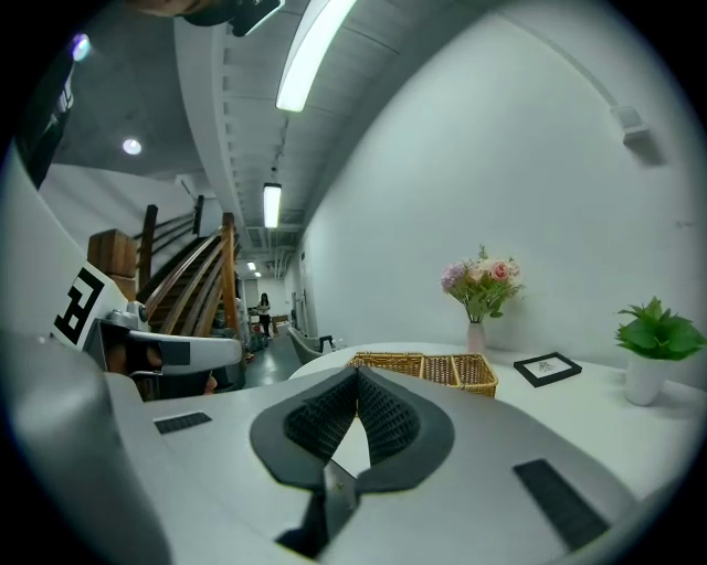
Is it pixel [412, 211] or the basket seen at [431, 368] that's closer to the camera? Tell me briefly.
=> Going with the basket seen at [431, 368].
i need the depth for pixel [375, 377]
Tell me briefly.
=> 9.2cm from the camera.
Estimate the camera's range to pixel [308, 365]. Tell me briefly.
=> Maybe 59.5cm.
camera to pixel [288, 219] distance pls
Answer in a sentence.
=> That's 323.3cm.
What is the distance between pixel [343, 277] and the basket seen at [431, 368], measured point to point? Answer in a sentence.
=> It's about 132.9cm.
